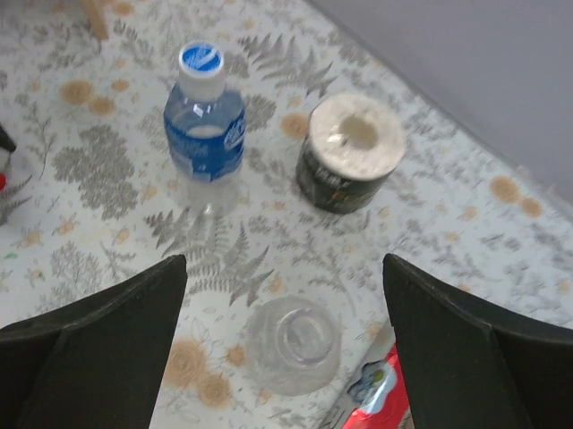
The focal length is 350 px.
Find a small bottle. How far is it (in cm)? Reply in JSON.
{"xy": [203, 113], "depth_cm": 25.1}
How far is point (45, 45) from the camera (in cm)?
47.4
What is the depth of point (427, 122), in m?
0.494
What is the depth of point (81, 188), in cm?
40.4
